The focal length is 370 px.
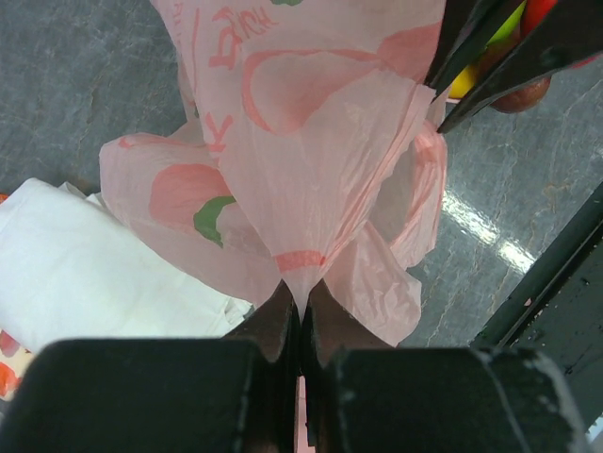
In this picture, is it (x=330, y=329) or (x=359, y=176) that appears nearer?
(x=330, y=329)

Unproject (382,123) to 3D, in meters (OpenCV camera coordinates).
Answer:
(0.027, -0.037, 0.132)

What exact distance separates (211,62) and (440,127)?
0.115 m

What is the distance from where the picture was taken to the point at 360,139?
5.00 inches

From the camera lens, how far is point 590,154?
1.249ft

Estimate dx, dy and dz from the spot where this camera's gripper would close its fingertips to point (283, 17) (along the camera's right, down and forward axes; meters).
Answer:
(-0.008, -0.106, 0.003)

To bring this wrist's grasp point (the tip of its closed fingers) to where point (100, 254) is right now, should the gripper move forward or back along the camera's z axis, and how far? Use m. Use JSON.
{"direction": "forward", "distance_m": 0.210}

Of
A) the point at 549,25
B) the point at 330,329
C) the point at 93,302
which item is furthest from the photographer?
the point at 93,302

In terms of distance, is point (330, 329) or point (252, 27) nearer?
point (330, 329)

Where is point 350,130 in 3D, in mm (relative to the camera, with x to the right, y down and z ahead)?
(15, -33, 126)

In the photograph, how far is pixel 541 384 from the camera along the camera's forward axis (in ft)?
0.101

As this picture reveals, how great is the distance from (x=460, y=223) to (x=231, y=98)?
320 mm

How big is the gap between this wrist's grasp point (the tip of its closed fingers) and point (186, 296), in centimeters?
26.1

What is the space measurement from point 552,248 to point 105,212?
462mm

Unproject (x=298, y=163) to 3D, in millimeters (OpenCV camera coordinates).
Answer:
(-3, -20, 118)

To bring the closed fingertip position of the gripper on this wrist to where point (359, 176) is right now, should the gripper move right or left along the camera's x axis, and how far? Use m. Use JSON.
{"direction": "right", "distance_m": 0.019}

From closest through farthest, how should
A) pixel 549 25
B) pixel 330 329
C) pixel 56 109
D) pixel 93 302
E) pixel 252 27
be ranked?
pixel 330 329, pixel 549 25, pixel 252 27, pixel 93 302, pixel 56 109

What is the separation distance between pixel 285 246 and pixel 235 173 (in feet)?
0.108

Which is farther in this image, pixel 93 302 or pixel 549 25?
pixel 93 302

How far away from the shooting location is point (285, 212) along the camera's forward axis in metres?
0.114

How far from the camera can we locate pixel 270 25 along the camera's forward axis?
0.490 ft

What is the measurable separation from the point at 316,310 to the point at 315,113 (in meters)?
0.067

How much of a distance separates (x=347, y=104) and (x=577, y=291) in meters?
0.385

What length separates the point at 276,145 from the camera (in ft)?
0.393

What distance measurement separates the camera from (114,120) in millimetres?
400

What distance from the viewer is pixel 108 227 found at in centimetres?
35.9

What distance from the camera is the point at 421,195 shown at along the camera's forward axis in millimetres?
190
